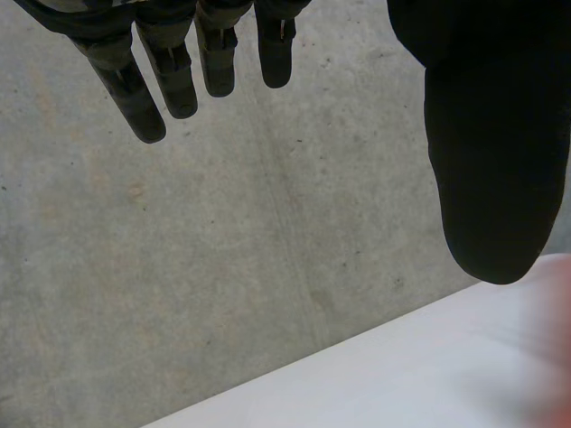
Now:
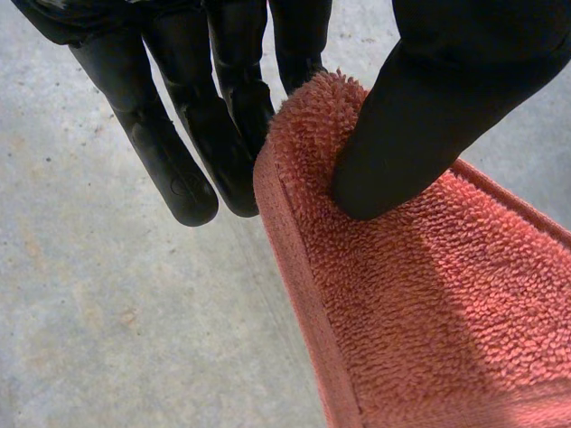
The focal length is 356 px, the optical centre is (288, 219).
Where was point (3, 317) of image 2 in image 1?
[11, 167]
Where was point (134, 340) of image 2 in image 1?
[139, 215]
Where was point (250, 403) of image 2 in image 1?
[243, 293]
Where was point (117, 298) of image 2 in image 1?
[126, 170]
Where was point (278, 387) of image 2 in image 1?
[272, 285]
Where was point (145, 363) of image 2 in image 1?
[147, 238]
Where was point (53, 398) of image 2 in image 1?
[58, 253]
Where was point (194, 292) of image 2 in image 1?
[204, 179]
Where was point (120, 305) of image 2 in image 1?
[129, 178]
